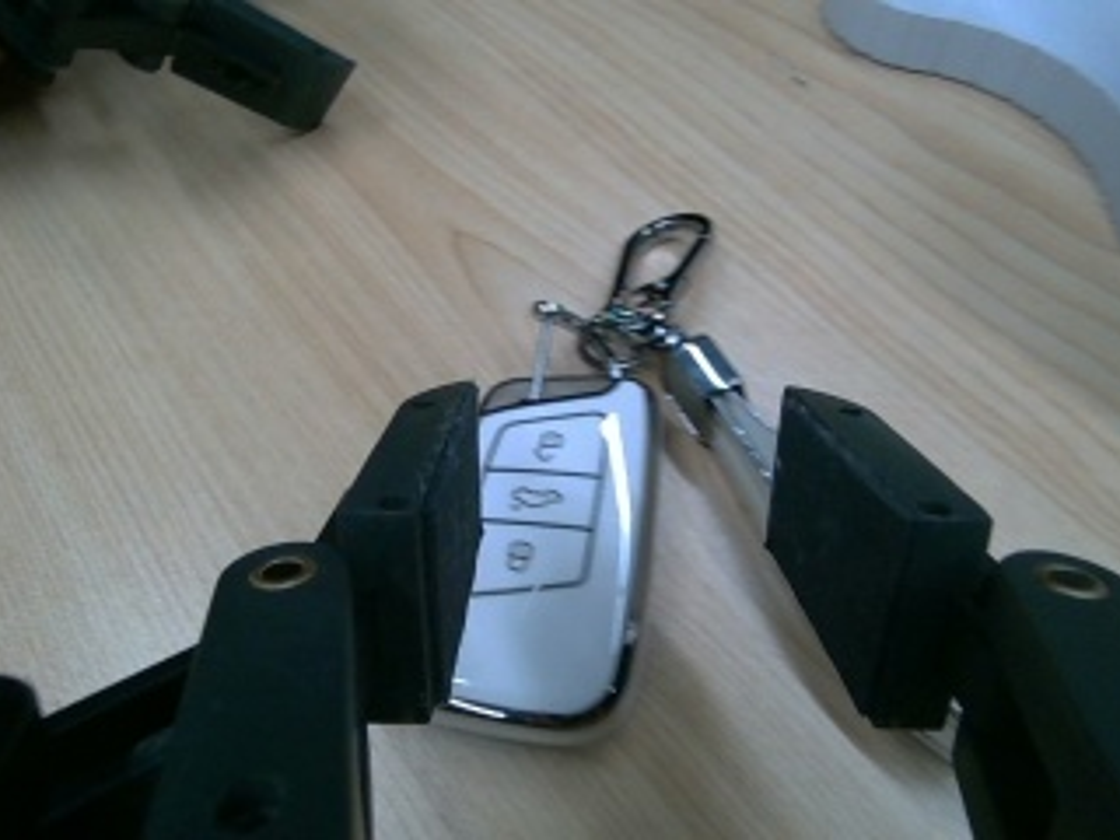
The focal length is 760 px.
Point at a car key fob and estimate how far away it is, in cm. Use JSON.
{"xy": [568, 439], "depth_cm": 13.6}
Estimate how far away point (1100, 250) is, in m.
0.17
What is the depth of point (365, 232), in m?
0.19
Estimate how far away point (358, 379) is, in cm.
16.6
